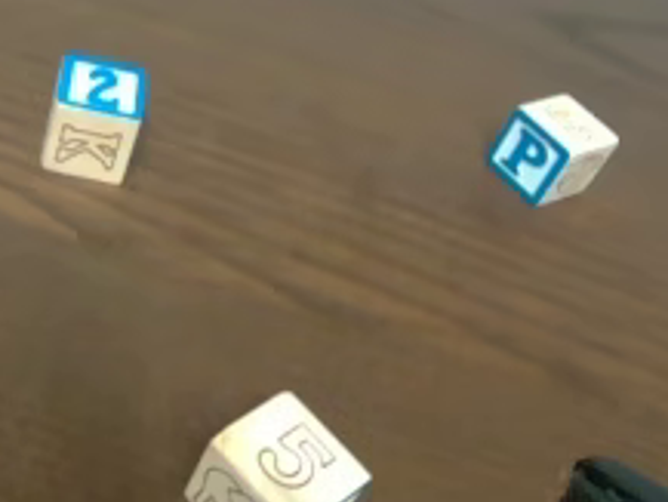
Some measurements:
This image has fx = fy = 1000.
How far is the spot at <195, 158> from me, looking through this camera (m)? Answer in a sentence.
From the viewpoint of this photo, the spot at <195, 158> is 0.366 metres away.
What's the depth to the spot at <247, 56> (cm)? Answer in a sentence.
Measured from the camera, the spot at <247, 56> is 42.4 centimetres away.
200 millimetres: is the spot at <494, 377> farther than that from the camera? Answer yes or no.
yes
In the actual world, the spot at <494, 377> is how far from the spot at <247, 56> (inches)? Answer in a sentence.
Between the spot at <494, 377> and the spot at <247, 56>, the distance is 6.6 inches.
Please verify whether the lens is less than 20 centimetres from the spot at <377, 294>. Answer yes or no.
no
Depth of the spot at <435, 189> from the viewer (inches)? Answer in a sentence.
The estimated depth of the spot at <435, 189> from the camera is 15.9 inches.
